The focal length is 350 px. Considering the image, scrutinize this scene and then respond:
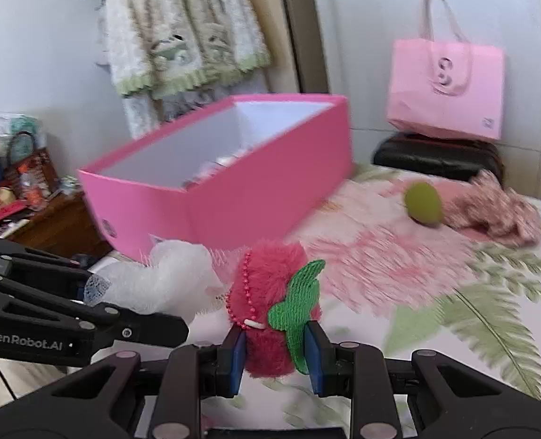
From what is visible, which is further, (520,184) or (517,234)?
(520,184)

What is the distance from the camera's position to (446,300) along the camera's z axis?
0.260 metres

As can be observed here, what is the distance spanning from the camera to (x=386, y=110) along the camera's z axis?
3.467ft

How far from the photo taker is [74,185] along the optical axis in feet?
3.946

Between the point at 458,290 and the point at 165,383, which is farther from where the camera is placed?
the point at 458,290

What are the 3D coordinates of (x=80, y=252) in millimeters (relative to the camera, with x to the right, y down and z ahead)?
(-729, 114, 1208)

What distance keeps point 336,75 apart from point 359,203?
0.818 meters

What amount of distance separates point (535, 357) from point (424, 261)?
0.142 meters

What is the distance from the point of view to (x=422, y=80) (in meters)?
0.844

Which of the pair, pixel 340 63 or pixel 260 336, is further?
pixel 340 63

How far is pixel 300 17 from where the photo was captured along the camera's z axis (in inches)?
46.98

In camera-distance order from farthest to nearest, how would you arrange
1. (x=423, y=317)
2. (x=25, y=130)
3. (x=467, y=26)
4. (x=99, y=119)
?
(x=99, y=119) > (x=25, y=130) > (x=467, y=26) > (x=423, y=317)

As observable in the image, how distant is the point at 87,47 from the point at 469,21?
1.527 m

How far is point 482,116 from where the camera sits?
755 mm

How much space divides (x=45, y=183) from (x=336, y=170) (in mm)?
1182

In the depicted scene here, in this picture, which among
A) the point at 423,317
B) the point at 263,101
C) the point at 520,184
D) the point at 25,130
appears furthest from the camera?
the point at 25,130

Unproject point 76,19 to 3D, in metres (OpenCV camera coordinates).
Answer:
(-0.881, -0.942, 1.244)

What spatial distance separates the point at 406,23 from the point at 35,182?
1.353 m

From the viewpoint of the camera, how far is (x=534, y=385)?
172 millimetres

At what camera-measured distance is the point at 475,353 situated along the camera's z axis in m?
0.210

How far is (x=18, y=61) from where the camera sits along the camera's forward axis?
43.78 inches

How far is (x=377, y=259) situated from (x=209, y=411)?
8.04 inches

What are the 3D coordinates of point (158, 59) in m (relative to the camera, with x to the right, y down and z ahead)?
(-0.353, -0.518, 0.999)
